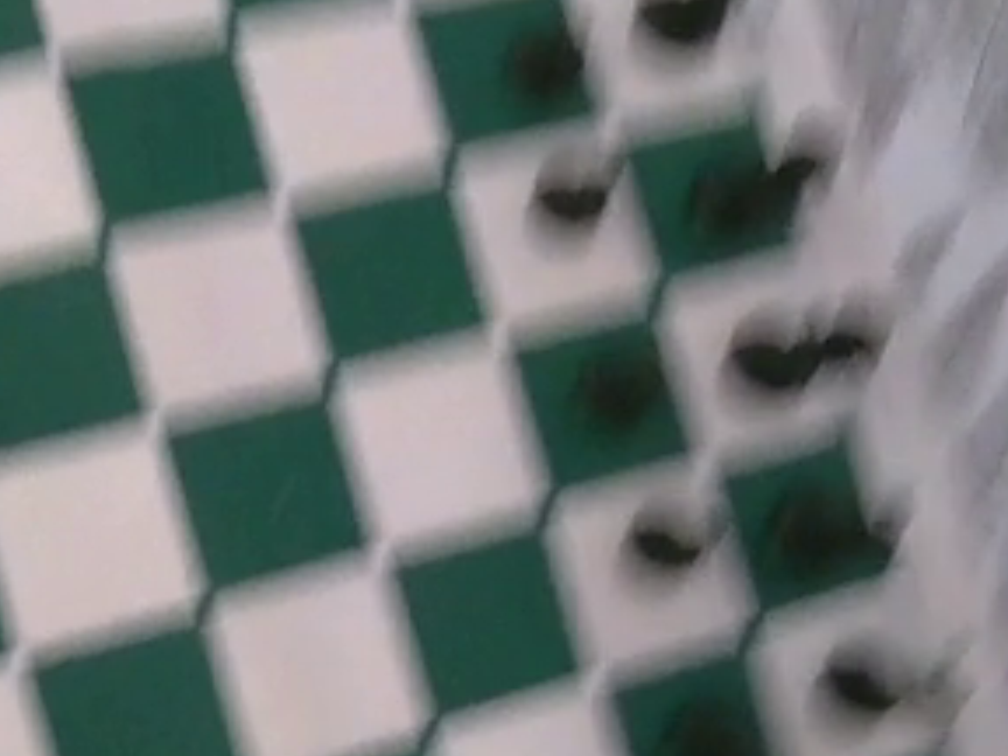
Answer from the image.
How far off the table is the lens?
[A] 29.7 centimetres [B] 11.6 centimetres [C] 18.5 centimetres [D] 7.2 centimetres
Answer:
[A]
